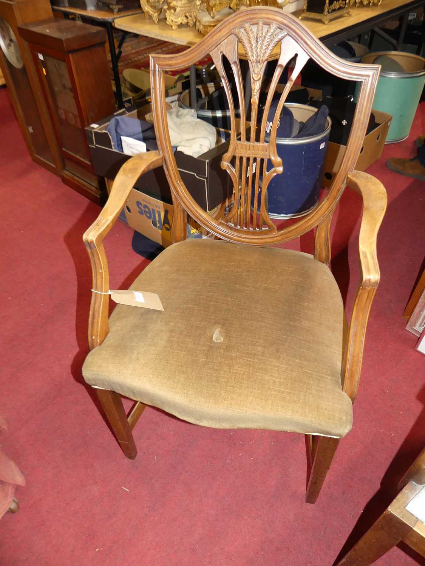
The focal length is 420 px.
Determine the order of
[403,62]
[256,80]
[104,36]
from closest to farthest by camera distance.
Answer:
1. [256,80]
2. [104,36]
3. [403,62]

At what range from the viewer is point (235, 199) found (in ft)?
3.51

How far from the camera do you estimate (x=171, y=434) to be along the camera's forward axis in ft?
4.17

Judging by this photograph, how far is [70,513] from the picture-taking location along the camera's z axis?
1.11 m

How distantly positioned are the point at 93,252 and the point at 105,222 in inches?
2.6

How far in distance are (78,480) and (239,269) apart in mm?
749

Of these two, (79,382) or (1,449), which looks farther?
(79,382)

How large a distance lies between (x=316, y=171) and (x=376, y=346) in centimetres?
83

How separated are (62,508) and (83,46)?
1734 millimetres

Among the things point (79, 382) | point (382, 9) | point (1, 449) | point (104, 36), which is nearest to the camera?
point (1, 449)

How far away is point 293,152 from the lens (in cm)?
175

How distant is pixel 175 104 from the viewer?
196 cm

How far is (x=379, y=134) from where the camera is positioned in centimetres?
230

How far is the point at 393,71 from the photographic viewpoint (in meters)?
2.50

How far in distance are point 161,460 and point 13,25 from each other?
81.0 inches

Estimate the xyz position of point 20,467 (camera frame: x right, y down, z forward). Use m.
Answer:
(-0.55, 0.53, 1.20)

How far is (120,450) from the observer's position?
4.05 ft

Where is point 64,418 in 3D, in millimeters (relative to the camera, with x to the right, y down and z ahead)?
(-463, 425, 1312)

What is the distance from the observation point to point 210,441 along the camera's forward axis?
49.3 inches

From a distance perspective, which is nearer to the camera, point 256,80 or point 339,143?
point 256,80

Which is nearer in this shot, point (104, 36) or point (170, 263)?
point (170, 263)

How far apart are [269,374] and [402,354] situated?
872 mm

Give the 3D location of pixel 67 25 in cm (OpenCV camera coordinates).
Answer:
(-66, -117, 190)
